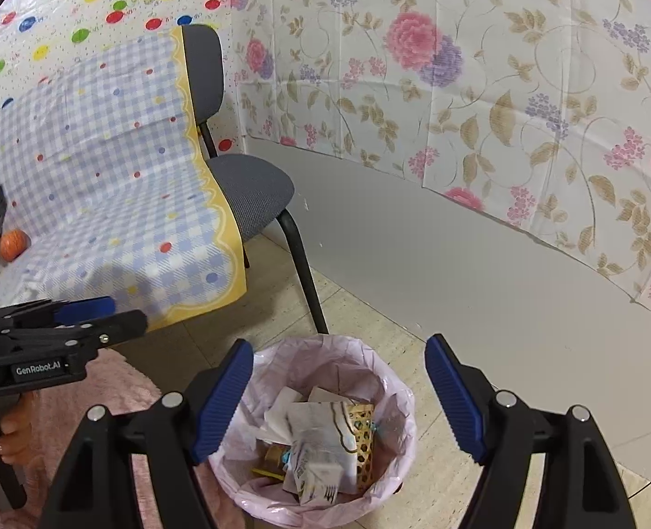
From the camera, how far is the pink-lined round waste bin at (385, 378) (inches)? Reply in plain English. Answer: 14.0in from the camera.
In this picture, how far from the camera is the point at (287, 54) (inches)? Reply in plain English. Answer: Estimated at 22.0in.
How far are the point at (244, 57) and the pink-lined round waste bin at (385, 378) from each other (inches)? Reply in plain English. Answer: Close to 35.5in.
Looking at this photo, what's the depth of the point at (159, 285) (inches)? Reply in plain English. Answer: 11.1in or so.
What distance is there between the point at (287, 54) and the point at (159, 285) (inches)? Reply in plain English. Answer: The distance is about 24.0in.
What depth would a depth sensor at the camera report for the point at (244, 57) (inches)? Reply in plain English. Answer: The camera is 26.5in from the point at (244, 57).
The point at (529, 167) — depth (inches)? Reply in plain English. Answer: Roughly 12.9in from the viewpoint.
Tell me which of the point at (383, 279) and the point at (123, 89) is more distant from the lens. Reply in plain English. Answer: That's the point at (383, 279).
